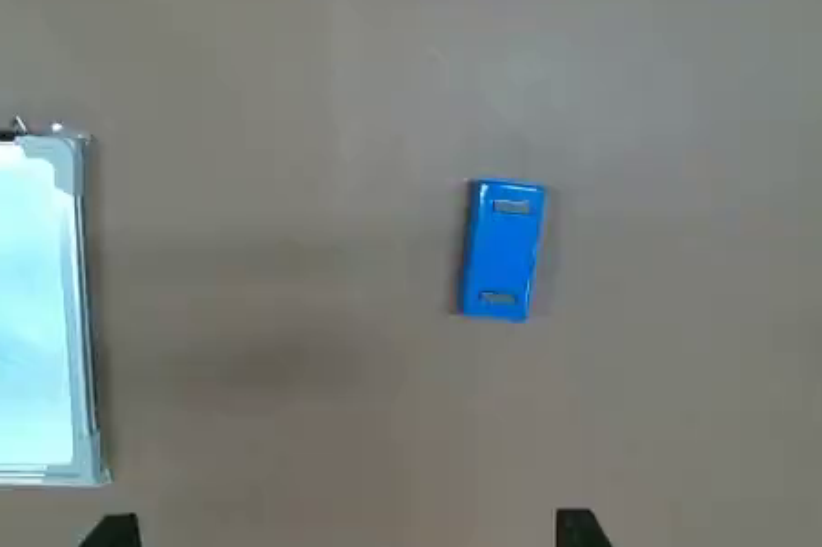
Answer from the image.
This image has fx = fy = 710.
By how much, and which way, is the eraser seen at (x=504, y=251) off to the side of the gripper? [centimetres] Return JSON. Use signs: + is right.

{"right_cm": 9.3}

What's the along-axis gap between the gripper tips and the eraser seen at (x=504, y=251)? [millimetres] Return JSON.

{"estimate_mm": 399}

